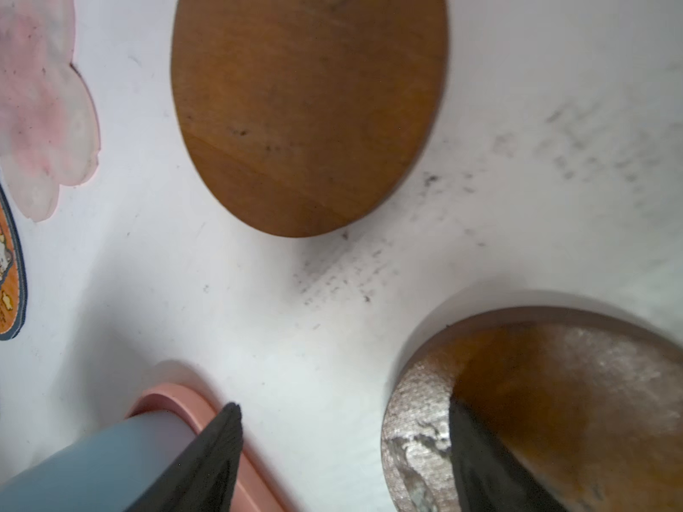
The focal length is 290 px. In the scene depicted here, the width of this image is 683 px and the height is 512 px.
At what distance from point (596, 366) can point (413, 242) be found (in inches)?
2.36

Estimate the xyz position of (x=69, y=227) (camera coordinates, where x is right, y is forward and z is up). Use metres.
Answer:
(-0.182, 0.193, 0.018)

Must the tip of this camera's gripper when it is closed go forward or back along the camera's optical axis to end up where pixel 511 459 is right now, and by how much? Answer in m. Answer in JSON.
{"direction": "back", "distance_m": 0.026}

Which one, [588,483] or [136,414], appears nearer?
[588,483]

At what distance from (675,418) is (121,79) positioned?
0.806 ft

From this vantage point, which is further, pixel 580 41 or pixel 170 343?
pixel 170 343

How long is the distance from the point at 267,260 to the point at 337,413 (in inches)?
2.85

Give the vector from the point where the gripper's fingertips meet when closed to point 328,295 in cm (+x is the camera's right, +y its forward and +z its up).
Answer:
(-0.7, 2.6, 3.4)

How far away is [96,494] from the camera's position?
127 mm

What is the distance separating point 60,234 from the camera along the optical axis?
200 millimetres

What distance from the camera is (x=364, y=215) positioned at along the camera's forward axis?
100 mm

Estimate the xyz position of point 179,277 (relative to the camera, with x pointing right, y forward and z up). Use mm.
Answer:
(-88, 156, -11)

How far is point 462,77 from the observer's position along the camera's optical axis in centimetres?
8.7

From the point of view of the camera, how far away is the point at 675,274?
3.00 inches

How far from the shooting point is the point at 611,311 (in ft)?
0.273

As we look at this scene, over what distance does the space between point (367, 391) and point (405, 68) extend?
11.2 cm

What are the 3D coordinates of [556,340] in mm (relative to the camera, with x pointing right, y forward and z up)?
(61, 81, -22)

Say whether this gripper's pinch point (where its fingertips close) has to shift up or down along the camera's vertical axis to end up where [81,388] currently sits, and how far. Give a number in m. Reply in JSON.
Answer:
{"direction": "down", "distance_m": 0.048}

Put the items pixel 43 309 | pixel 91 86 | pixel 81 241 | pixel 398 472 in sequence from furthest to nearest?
pixel 43 309 → pixel 81 241 → pixel 91 86 → pixel 398 472

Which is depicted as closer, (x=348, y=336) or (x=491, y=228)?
(x=491, y=228)

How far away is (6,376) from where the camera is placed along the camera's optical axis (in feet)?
0.954

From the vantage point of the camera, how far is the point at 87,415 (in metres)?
0.233

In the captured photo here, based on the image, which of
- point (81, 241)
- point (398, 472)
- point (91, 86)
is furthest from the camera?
point (81, 241)

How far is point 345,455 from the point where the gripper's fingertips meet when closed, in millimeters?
53

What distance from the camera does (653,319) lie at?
8.0cm

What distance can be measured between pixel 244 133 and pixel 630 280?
0.133 m

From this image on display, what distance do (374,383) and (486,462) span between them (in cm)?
5.5
